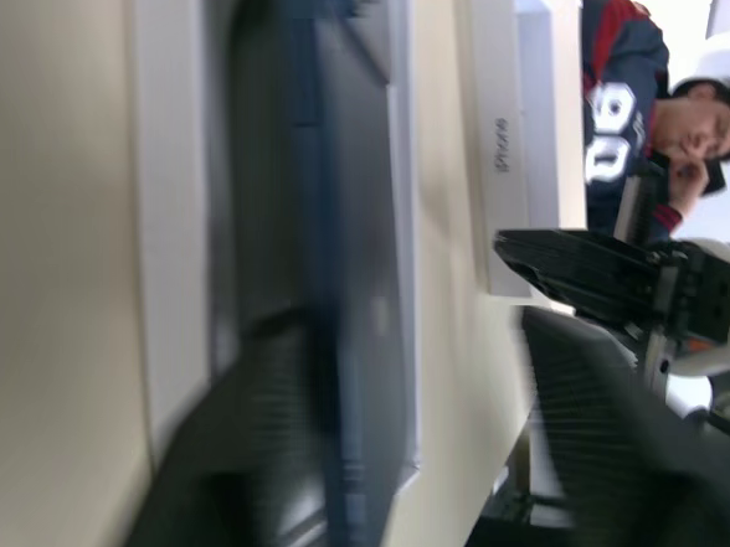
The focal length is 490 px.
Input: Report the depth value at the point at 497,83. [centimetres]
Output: 31.4 cm
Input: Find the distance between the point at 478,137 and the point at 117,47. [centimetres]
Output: 25.4 cm
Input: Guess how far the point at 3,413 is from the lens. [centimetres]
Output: 9.7 cm
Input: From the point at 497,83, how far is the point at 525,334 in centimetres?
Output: 26.5 cm
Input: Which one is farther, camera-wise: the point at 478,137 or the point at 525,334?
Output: the point at 478,137
